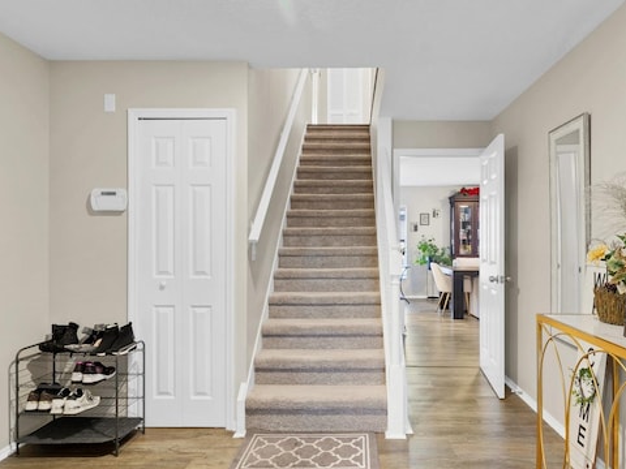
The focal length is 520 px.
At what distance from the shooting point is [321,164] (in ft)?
19.8

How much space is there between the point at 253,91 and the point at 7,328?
2094 mm

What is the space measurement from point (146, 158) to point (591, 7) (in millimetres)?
2692

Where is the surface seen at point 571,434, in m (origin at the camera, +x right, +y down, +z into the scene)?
(1.41, 1.09, 2.69)

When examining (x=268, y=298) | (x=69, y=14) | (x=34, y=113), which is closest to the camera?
(x=69, y=14)

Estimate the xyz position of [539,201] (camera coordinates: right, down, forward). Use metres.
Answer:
(1.62, -0.24, 3.57)

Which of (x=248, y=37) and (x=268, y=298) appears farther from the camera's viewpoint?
(x=268, y=298)

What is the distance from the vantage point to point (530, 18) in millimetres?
2632

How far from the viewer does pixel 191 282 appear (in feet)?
11.1

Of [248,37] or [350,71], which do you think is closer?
[248,37]

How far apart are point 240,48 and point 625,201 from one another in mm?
2308

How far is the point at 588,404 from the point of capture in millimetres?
2481

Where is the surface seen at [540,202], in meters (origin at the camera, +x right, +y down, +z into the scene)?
(1.61, -0.23, 3.55)

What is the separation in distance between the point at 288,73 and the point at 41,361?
3.60 metres

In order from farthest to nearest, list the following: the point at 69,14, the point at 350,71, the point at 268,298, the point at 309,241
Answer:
the point at 350,71 > the point at 309,241 > the point at 268,298 > the point at 69,14

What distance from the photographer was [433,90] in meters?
3.89

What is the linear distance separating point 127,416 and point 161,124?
189cm

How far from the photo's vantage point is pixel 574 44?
2956 mm

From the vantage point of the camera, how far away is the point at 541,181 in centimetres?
351

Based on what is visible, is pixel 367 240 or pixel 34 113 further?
pixel 367 240

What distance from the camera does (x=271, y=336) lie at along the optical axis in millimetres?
3913

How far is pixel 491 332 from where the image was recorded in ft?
13.8

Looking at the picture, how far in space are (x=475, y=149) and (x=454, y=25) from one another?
7.19 ft
